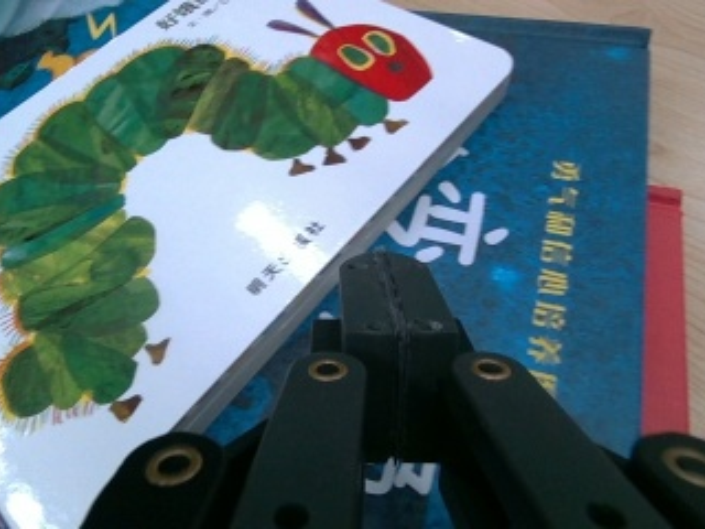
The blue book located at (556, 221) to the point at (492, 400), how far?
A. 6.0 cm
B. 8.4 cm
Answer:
B
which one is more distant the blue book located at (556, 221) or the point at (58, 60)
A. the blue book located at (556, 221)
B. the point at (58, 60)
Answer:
B
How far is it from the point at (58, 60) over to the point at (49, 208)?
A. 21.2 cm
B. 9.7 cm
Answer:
B
